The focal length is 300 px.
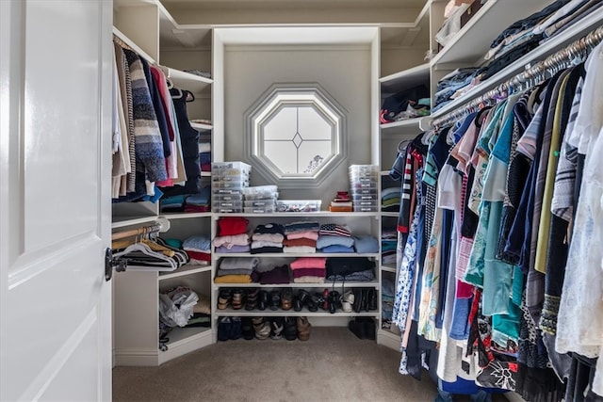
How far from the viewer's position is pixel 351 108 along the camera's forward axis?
253cm

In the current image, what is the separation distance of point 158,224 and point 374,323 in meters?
1.69

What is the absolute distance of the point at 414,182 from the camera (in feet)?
5.52

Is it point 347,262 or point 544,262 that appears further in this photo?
point 347,262

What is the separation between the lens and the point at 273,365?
6.30ft

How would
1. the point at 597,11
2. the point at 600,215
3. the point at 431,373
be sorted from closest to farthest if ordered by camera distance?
1. the point at 600,215
2. the point at 597,11
3. the point at 431,373

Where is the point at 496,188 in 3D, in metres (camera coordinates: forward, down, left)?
(0.91, -0.04, -0.59)

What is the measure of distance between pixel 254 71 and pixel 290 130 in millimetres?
567

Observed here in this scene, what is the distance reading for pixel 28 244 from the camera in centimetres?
52

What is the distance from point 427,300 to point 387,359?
0.88 m

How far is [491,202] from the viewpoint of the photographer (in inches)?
36.8

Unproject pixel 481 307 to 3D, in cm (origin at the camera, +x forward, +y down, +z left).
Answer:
(96, 34, -58)

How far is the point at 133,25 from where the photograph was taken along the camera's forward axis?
1.88 meters

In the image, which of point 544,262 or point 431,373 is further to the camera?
point 431,373

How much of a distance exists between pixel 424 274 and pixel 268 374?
1.15m

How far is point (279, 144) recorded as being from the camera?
8.76 ft

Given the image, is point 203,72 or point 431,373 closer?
point 431,373

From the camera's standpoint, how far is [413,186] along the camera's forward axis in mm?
1687

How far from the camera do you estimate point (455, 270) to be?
114 cm

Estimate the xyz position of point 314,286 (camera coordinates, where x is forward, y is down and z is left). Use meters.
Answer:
(2.21, 0.63, -0.09)

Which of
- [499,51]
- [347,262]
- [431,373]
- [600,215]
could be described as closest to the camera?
[600,215]

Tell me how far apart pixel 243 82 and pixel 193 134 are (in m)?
1.12

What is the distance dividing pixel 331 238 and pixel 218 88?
56.4 inches
